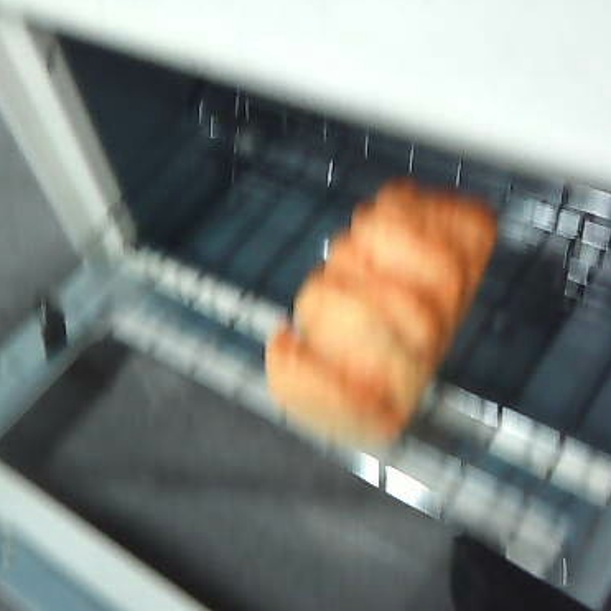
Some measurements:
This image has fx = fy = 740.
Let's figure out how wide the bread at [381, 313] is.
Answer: 0.058 metres
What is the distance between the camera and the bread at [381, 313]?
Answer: 0.263 metres
